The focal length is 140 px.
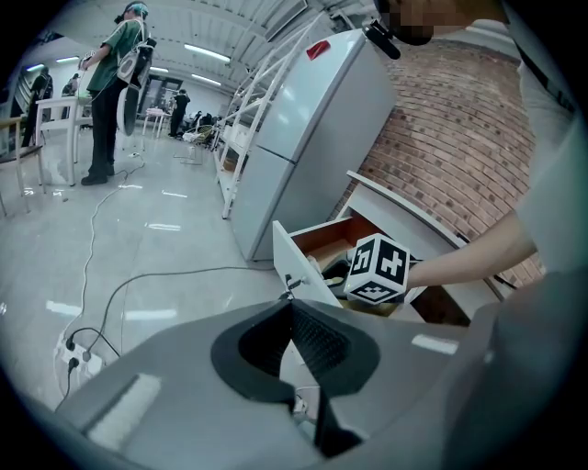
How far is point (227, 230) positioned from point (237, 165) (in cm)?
52.4

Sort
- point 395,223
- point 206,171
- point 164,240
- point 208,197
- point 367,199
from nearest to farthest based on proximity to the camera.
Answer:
point 395,223 < point 367,199 < point 164,240 < point 208,197 < point 206,171

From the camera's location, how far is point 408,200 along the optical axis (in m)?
0.680

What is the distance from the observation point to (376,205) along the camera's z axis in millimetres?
349

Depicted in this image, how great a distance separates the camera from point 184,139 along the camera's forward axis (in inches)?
66.42

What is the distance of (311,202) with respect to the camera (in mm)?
826

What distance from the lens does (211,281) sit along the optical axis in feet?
2.203

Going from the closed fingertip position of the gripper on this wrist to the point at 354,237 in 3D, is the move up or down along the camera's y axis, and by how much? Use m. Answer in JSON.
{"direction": "up", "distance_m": 0.040}

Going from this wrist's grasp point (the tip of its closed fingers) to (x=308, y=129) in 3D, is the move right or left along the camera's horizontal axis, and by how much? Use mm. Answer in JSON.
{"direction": "right", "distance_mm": 60}

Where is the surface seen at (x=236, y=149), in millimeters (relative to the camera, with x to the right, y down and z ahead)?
(-498, -756, 1080)

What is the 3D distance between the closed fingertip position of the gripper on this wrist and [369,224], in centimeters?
38.9

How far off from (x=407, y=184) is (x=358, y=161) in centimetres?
34.2

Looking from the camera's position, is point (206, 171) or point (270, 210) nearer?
point (270, 210)

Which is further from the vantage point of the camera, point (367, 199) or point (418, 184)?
point (418, 184)

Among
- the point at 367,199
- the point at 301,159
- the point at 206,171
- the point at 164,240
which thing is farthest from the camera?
the point at 206,171

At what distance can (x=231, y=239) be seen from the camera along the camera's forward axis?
1007 millimetres

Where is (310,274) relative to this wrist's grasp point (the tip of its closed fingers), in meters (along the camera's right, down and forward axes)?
(0.021, 0.013, 0.113)

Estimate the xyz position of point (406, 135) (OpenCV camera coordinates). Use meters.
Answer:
(0.753, -0.651, 0.647)

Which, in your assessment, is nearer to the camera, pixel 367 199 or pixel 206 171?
pixel 367 199

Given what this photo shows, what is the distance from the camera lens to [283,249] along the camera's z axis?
30.0cm

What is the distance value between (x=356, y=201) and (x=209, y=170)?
8.267ft

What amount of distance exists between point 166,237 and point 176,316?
1.788ft

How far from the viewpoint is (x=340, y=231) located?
46.8cm

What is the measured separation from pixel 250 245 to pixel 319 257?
1.743 feet

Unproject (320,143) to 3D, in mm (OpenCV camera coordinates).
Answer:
(132, -430, 589)

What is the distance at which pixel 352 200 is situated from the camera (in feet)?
1.347

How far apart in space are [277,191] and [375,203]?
1.478 feet
